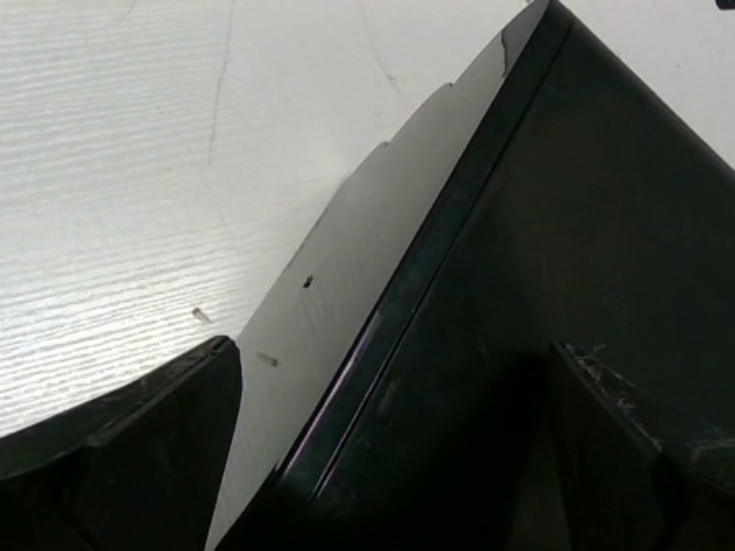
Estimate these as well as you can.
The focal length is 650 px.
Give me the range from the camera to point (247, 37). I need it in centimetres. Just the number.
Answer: 34.3
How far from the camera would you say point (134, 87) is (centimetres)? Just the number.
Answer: 31.4
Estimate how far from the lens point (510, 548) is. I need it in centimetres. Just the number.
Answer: 13.4
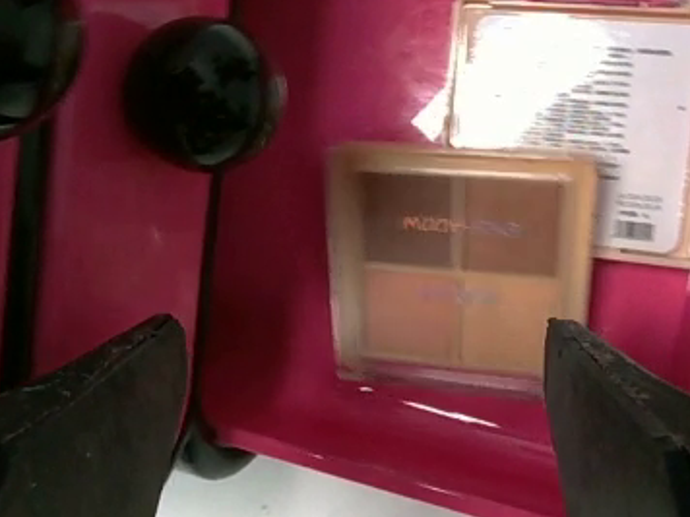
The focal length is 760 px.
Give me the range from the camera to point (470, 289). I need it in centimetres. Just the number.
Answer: 20.2
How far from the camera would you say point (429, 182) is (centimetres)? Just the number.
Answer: 19.9
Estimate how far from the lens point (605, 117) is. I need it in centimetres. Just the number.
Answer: 19.1
